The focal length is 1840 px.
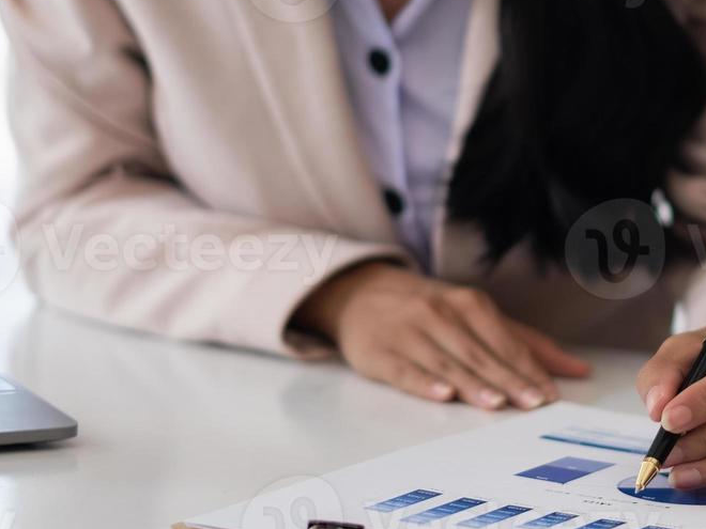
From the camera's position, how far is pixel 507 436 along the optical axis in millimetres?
1117

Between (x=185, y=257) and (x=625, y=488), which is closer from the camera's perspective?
(x=625, y=488)

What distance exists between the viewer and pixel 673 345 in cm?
110

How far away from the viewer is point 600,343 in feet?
5.36

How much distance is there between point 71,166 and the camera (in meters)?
1.60

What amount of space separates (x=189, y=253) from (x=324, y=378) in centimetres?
20

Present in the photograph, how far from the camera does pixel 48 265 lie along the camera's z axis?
157cm

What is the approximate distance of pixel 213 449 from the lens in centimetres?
112

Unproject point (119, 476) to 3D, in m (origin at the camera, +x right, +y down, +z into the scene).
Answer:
(-0.13, 0.12, 1.06)

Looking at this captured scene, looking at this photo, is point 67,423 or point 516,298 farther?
point 516,298

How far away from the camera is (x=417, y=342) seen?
1289 mm

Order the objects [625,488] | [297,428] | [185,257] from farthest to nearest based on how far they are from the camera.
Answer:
[185,257] > [297,428] > [625,488]

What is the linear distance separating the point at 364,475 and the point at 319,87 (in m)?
0.54

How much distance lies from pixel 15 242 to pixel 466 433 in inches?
24.5

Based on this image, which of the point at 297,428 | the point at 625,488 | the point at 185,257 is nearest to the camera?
the point at 625,488

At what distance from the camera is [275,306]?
1.37 metres

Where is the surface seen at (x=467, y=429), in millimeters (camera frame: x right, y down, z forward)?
(73, 104, 1164)

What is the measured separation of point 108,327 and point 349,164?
9.2 inches

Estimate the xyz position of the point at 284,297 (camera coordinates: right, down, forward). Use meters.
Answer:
(-0.05, 0.02, 1.37)

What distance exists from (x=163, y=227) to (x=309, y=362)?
0.21m

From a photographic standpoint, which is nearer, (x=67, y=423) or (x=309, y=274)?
(x=67, y=423)

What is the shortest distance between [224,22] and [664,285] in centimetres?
44

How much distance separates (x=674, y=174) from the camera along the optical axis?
60.9 inches
